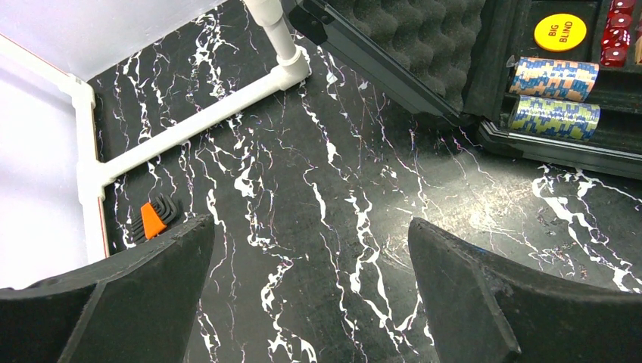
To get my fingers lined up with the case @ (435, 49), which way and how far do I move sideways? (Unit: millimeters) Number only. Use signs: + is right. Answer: 119
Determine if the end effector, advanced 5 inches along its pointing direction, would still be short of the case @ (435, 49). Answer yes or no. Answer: Yes
